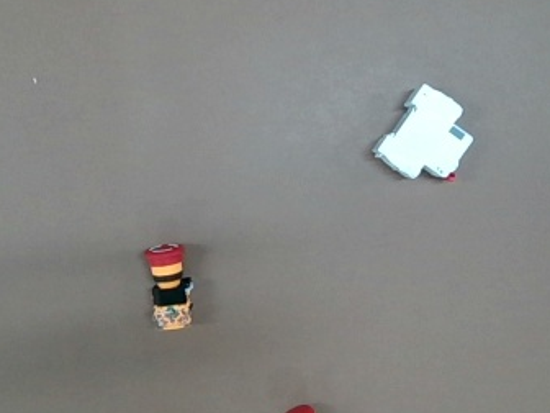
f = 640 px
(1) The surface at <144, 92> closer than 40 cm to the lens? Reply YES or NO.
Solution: NO
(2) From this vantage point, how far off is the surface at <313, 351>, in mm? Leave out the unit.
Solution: 623
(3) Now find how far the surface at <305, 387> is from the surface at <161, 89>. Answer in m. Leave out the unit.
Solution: 0.322
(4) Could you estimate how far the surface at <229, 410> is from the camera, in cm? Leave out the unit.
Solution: 62.7
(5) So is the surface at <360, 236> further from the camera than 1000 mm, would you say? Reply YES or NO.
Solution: NO
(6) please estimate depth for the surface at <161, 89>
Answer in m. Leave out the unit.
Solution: 0.601
